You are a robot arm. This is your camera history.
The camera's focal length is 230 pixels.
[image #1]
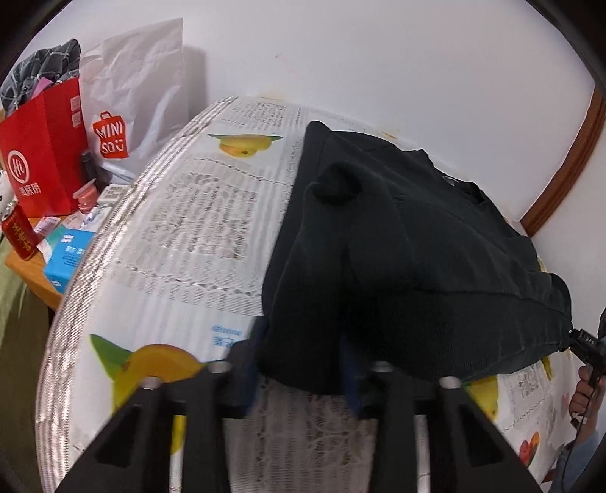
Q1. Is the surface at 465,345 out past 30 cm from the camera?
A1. no

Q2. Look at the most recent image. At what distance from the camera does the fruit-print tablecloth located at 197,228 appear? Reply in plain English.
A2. Close to 15.0 cm.

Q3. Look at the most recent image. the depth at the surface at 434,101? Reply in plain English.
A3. I'd say 32.7 cm.

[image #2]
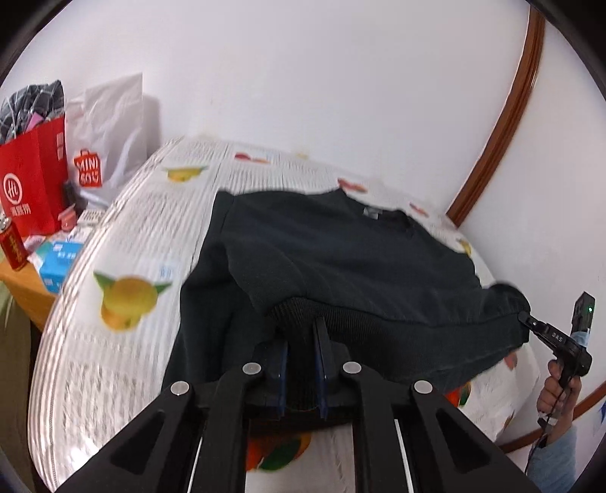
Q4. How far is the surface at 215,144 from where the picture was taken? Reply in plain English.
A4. That's 44.7 cm.

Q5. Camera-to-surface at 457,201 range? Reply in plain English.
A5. I'd estimate 70.5 cm.

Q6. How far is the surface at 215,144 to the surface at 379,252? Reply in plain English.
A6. 41.1 cm

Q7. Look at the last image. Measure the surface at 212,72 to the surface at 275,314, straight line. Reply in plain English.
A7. It comes to 55.2 cm.

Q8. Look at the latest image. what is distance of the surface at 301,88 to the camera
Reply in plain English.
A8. Maybe 43.0 cm.

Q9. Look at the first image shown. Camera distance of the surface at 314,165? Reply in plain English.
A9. Around 20.8 cm.

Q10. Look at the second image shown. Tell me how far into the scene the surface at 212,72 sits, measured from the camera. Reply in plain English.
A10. About 36.5 cm from the camera.

